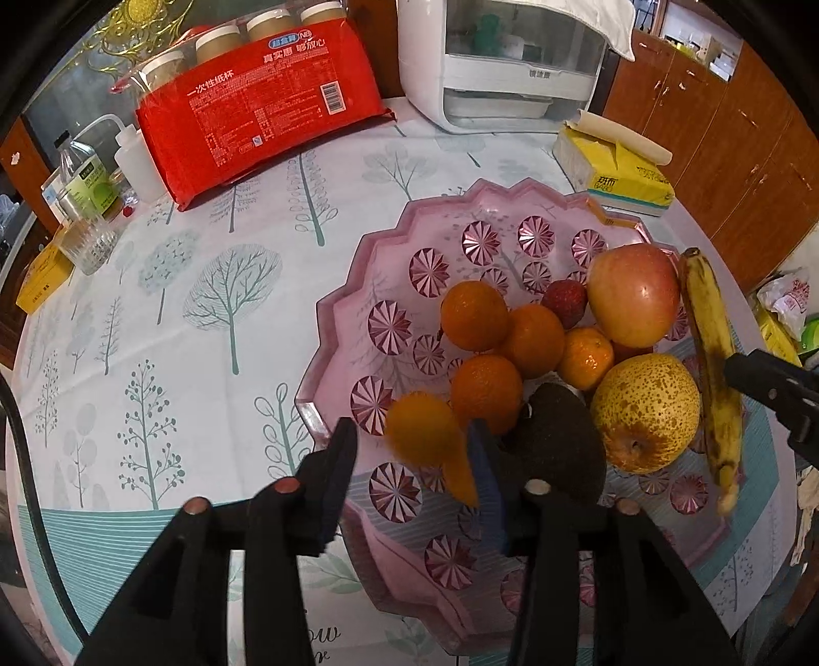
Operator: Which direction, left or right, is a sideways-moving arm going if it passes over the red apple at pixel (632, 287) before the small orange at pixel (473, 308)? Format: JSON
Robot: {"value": "left"}
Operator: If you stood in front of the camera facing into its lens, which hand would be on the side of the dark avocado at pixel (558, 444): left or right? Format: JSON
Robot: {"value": "left"}
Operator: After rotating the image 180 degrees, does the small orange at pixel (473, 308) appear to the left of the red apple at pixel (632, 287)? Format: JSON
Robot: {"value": "no"}
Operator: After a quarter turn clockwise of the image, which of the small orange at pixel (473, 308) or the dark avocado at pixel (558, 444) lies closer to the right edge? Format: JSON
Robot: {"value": "the small orange"}
